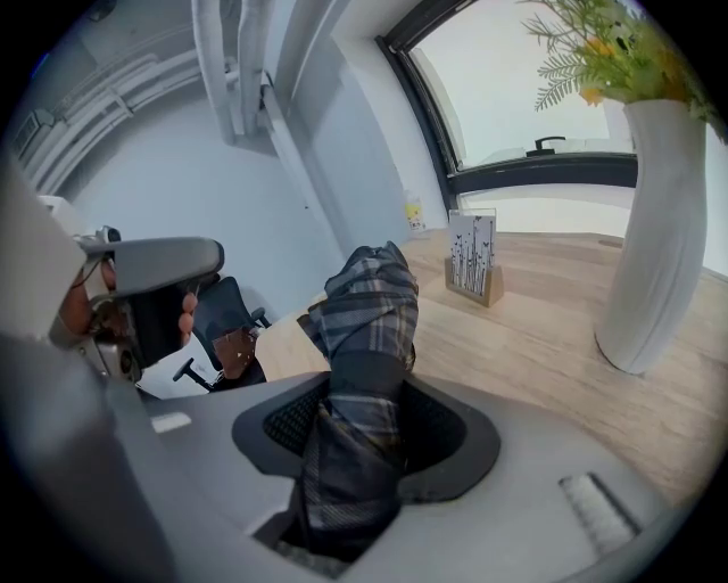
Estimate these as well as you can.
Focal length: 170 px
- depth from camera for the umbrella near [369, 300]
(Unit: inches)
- 4.0 in.
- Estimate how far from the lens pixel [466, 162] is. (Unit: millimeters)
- 636 mm.
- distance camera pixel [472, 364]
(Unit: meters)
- 0.173 m.
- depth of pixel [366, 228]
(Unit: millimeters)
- 1061 mm.
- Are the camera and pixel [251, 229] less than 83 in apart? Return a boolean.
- True
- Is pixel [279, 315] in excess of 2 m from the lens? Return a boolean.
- False
